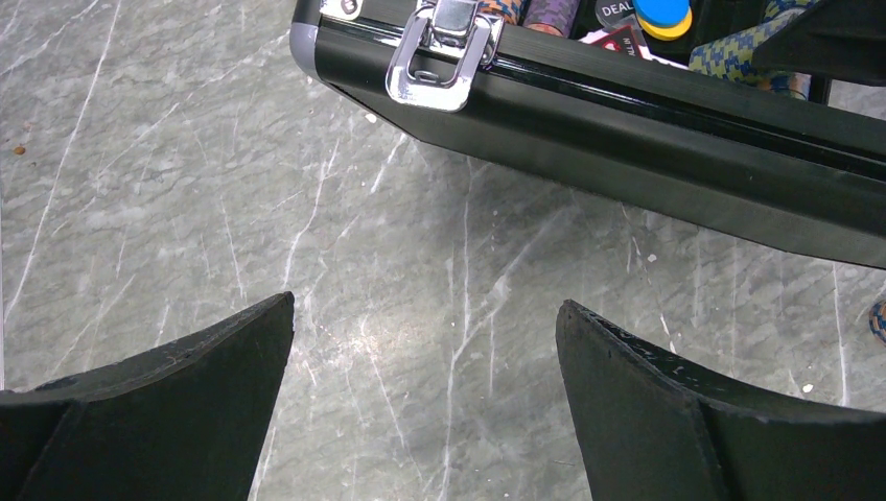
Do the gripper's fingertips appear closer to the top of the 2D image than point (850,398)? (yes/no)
Yes.
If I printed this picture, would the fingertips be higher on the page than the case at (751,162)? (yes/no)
No.
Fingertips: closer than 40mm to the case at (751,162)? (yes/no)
no
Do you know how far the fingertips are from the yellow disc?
Looks like 366mm.
